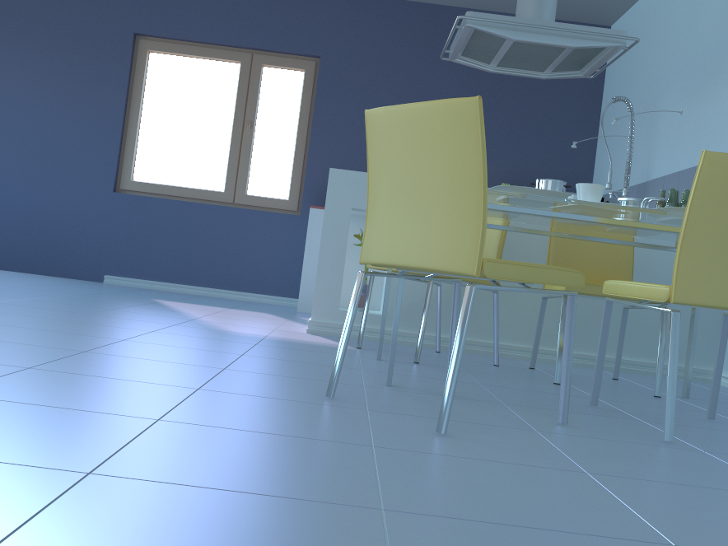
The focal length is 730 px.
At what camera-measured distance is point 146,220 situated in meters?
5.67

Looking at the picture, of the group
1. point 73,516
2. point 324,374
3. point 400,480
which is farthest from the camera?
point 324,374

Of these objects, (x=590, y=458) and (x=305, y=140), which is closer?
(x=590, y=458)

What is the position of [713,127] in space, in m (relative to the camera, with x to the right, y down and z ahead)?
(1.85, -0.77, 3.87)

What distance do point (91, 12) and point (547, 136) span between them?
3.70 meters

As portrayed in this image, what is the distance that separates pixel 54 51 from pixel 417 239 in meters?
5.04

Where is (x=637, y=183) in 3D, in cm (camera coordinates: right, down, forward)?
(180, -59, 483)

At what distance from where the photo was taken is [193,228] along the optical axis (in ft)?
18.6

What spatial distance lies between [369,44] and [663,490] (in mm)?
4964

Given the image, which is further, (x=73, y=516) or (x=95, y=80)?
(x=95, y=80)

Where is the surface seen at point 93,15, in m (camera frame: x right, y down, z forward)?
(-2.12, -2.02, 5.66)

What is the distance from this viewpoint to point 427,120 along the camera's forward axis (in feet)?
5.18

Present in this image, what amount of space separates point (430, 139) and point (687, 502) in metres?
0.85

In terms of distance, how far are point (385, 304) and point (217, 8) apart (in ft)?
12.8

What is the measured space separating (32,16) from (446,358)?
457 cm

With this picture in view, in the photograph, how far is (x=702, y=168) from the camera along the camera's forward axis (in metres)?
1.75

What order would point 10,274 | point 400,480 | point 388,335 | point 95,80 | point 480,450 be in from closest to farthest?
point 400,480 < point 480,450 < point 388,335 < point 10,274 < point 95,80

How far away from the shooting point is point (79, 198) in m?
5.66

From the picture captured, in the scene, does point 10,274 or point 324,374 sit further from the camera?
point 10,274

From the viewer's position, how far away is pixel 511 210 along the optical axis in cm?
209

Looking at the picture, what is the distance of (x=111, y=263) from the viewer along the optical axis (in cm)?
566

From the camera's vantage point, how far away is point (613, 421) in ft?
6.47

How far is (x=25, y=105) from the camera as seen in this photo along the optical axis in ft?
18.5
